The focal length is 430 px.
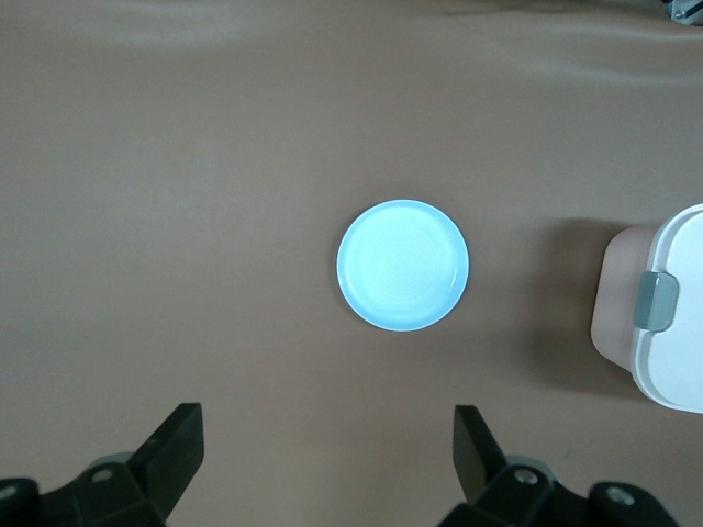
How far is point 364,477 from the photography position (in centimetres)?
63.8

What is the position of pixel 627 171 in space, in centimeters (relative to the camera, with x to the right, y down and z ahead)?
(39.7, -14.0, 61.4)

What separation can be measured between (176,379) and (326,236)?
306 mm

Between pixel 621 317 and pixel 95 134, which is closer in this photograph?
pixel 621 317

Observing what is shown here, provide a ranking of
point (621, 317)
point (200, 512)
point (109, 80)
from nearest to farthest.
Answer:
point (621, 317) → point (109, 80) → point (200, 512)

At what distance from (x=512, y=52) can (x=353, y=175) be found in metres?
0.287

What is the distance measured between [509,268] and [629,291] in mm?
154

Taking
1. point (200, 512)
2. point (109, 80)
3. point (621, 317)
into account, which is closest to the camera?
point (621, 317)

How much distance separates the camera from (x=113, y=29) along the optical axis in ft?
1.944

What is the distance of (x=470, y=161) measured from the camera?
0.612 m

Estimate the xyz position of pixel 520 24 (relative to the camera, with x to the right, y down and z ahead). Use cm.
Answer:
(23.5, -34.7, 60.1)

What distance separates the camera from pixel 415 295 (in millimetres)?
617

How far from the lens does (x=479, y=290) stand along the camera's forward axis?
0.623 m

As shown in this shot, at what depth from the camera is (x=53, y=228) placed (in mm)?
609

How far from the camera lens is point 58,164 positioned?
1.978ft

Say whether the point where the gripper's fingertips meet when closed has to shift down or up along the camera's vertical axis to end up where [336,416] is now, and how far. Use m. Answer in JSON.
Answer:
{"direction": "down", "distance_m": 0.159}

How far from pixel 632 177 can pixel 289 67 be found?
1.705ft

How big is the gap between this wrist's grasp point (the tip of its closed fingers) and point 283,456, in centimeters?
52.8

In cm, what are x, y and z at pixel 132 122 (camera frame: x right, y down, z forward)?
(-31.7, -20.8, 60.1)

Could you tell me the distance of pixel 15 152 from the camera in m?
0.600

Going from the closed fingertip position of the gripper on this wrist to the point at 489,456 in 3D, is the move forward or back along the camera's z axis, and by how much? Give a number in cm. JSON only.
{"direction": "back", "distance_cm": 4.7}

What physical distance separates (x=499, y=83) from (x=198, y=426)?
616 millimetres

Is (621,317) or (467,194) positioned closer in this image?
(621,317)

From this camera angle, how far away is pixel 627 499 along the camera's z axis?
94 mm

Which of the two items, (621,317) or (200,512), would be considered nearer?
(621,317)

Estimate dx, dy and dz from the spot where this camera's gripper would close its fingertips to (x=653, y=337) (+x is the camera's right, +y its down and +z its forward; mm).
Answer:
(343, 15, 307)

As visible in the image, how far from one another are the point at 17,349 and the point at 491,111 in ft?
2.534
